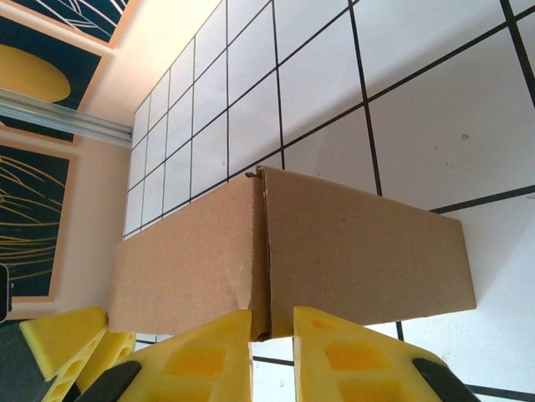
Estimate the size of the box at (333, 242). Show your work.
True span ≈ 20.6 cm
Opposite edges: (113, 273), (461, 225)
Apparent span = √((461 - 113)² + (273 - 225)²) = 351 px
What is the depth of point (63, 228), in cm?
72.2
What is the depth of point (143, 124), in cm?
71.9
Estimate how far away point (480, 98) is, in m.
0.198
